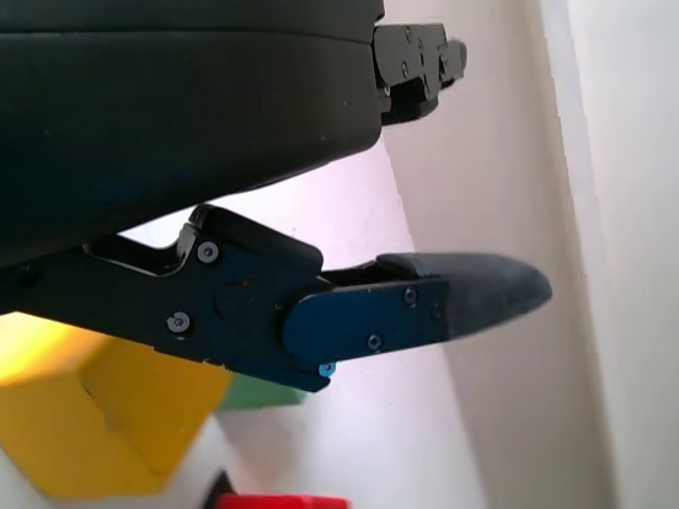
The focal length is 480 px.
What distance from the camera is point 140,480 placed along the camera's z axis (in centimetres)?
13.2

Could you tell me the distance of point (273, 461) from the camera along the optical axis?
25.7cm

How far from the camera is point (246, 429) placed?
0.244 metres

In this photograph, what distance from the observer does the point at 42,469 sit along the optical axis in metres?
0.138

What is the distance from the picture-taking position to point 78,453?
131 millimetres

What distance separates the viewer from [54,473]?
138 mm
